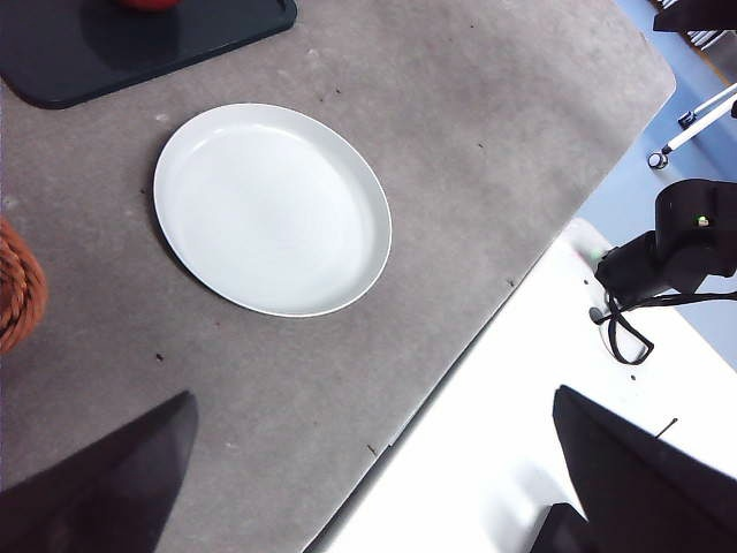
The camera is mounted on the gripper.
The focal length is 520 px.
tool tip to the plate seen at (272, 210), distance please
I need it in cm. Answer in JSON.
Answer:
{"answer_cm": 31.8}
